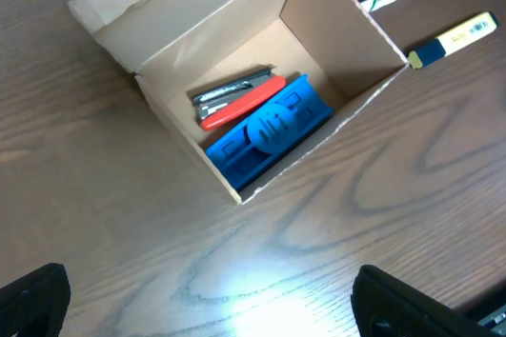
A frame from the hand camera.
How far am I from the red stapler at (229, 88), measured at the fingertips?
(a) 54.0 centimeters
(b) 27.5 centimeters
b
